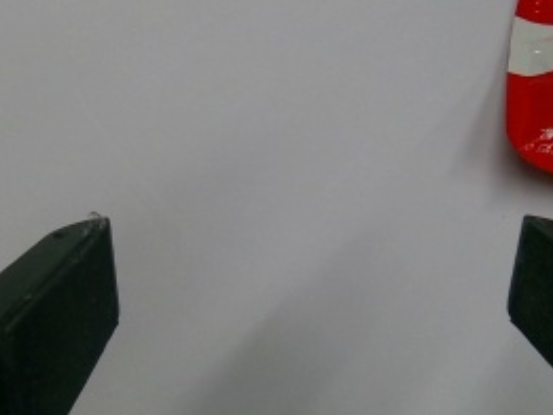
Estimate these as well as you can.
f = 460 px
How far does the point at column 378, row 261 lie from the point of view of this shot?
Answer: 0.167 meters
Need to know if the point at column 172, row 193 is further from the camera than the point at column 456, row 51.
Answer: no
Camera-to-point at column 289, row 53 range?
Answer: 0.241 meters
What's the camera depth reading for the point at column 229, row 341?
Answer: 0.150 meters
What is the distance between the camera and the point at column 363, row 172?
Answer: 0.192 meters
